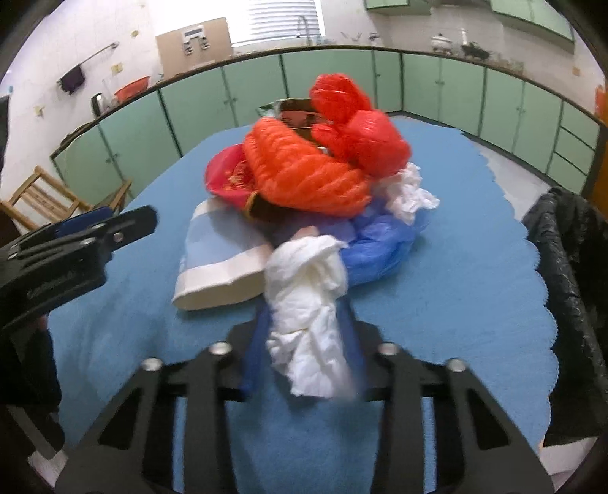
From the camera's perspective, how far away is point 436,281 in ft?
0.484

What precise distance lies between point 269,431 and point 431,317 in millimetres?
119

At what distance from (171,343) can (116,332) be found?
0.072 metres

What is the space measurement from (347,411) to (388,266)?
0.090 metres

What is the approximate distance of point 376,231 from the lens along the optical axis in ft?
0.448

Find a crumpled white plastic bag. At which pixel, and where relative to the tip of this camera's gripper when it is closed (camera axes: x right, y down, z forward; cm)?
[307, 300], offset (0.0, -1.3, -2.4)

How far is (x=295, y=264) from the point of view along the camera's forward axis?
4.13 inches

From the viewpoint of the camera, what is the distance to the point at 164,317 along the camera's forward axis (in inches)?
6.07

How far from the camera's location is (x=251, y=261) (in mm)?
142

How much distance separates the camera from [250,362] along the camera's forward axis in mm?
73

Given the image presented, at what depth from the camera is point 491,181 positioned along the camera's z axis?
22.2cm

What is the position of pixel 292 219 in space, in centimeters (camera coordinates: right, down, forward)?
(-0.8, -1.8, 14.1)

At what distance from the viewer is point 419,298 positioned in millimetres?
141

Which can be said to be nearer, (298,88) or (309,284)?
(309,284)

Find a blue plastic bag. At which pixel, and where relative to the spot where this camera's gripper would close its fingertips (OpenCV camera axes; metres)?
[383,243], offset (0.045, -0.040, 0.006)

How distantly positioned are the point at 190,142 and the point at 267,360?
61.34 inches

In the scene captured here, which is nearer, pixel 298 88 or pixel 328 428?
pixel 328 428

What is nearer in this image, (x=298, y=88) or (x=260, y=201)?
(x=260, y=201)

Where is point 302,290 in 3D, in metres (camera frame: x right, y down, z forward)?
(-0.002, 0.019, 0.107)
